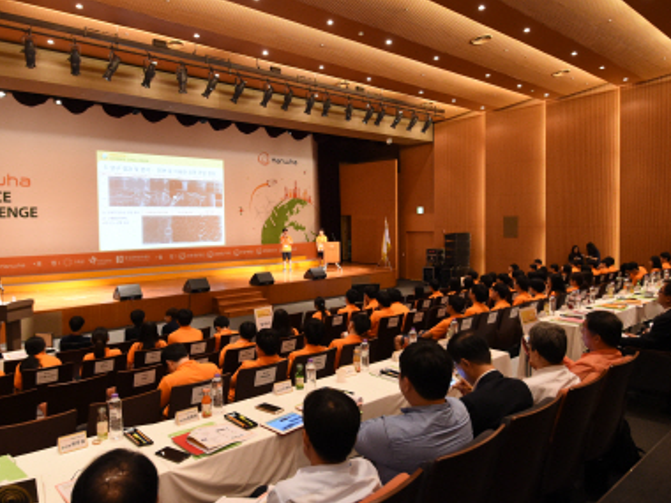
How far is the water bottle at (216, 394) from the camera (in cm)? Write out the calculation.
Edges: (215, 373), (217, 414)
True span ≈ 22.2 cm
Apparent span = sqrt((217 - 215)^2 + (414 - 373)^2) = 41 px
Focal length ≈ 490 px
Distance = focal length * true span / apparent span = 490 * 22.2 / 41 = 265.3 cm
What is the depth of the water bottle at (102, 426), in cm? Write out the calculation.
Edges: (102, 406), (102, 442)
True span ≈ 17.0 cm
Apparent span = 442 - 406 = 36 px
Distance = focal length * true span / apparent span = 490 * 17.0 / 36 = 231.4 cm
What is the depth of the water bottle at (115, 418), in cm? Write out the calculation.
Edges: (113, 392), (117, 439)
True span ≈ 21.9 cm
Apparent span = sqrt((117 - 113)^2 + (439 - 392)^2) = 47 px
Distance = focal length * true span / apparent span = 490 * 21.9 / 47 = 228.3 cm
